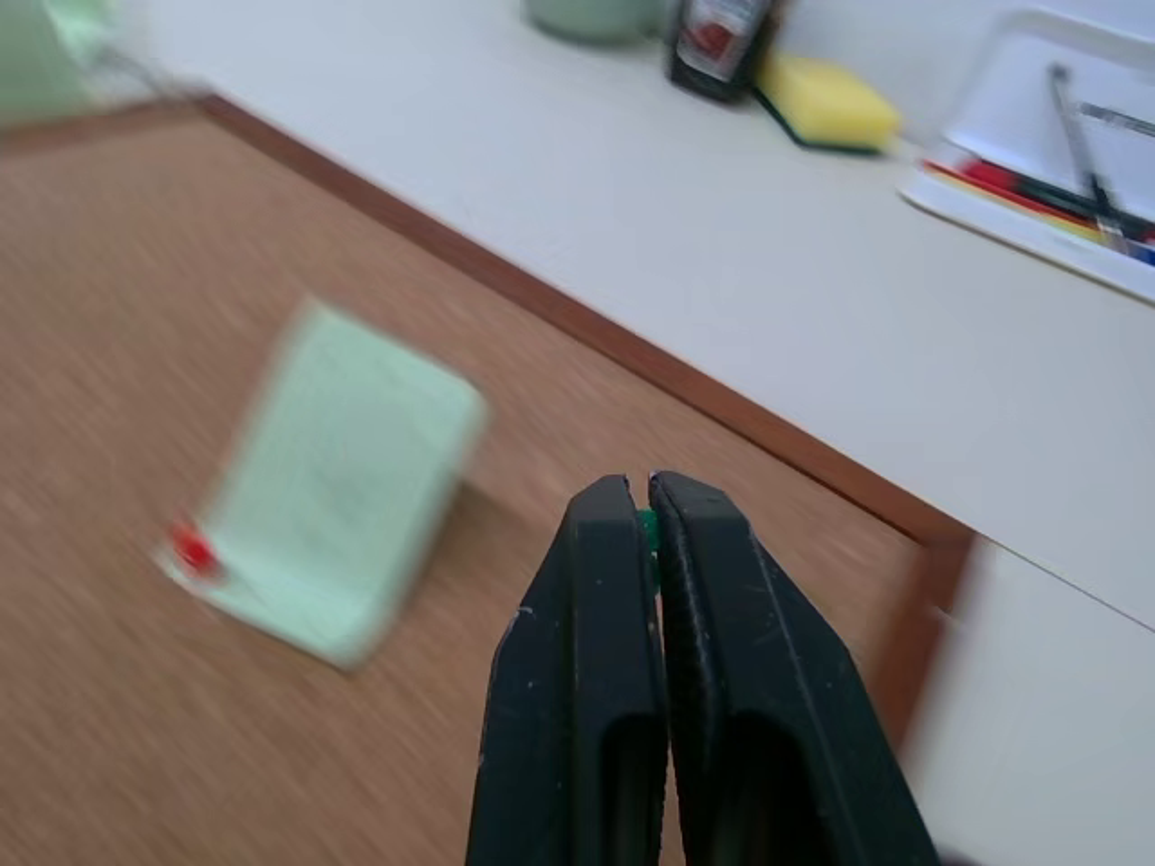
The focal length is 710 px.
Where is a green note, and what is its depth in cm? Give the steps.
Pixel: (327, 513)
Edge pixels: (254, 623), (412, 354)
Size in the image = sqrt((412 - 254)^2 + (623 - 354)^2) = 312 px
True size: about 7.3 cm
Distance from the camera = focal length * true size / size in the image = 710 * 7.3 / 312 = 16.6 cm
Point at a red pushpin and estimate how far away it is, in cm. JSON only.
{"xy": [190, 545], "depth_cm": 16.8}
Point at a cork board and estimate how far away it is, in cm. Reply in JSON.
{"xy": [170, 735], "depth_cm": 13.9}
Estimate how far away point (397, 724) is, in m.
0.149
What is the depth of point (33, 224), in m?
0.243
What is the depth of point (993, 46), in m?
0.481
